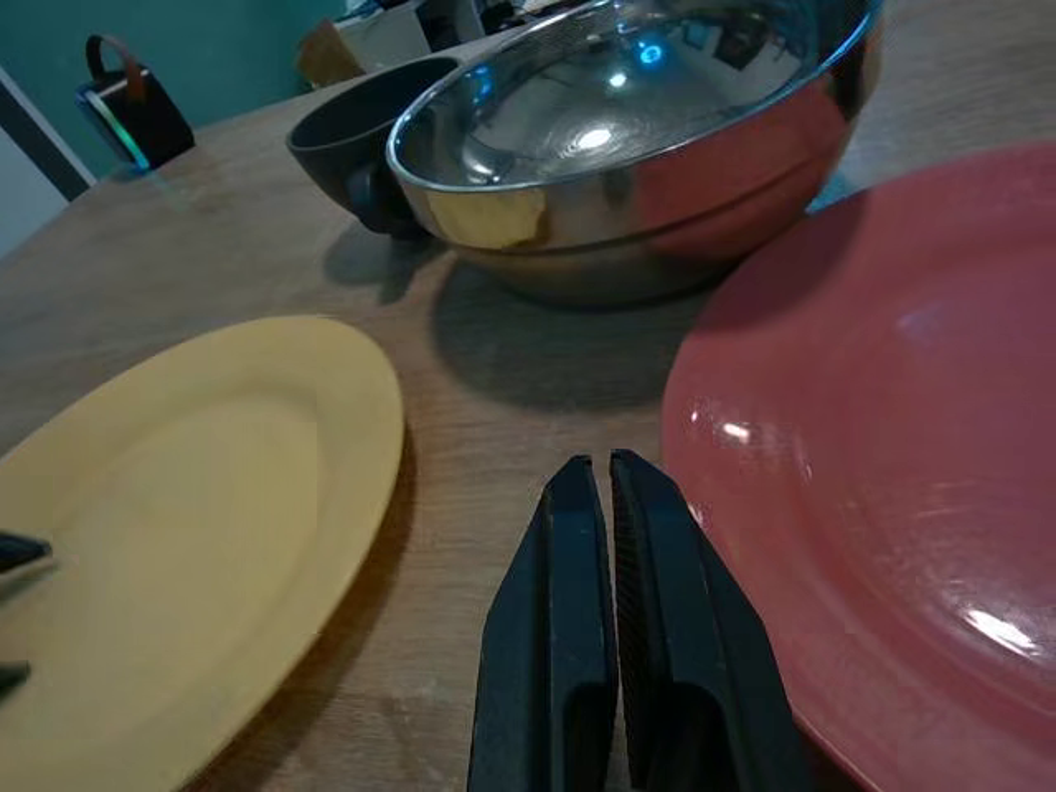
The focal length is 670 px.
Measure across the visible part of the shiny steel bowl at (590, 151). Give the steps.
True span ≈ 15.3 cm
Opposite edges: (386, 151), (840, 151)
Span in pixels = 840 − 386 = 454 px
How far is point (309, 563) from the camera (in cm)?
18.4
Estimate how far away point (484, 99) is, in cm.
29.4
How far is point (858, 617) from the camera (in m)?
0.13
